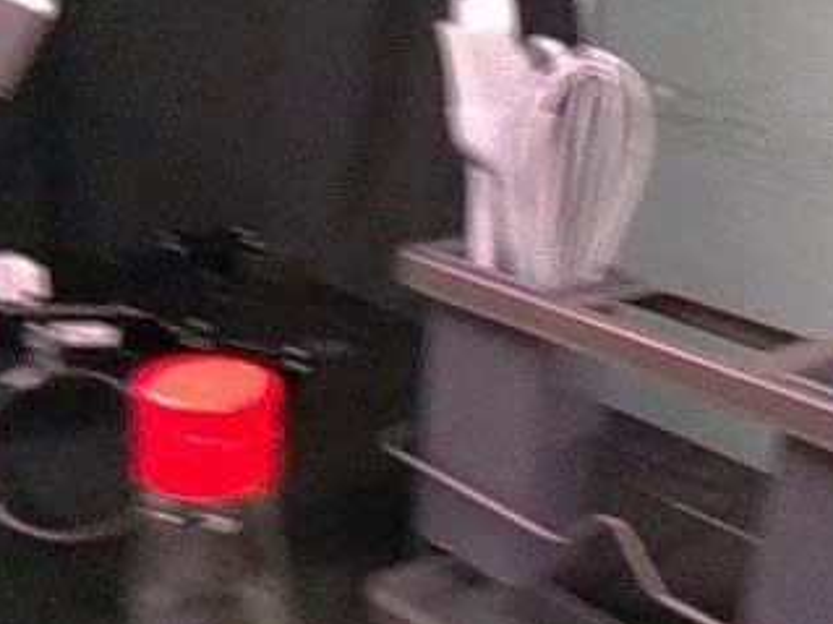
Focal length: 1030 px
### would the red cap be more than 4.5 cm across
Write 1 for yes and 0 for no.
0

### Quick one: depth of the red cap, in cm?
21.1

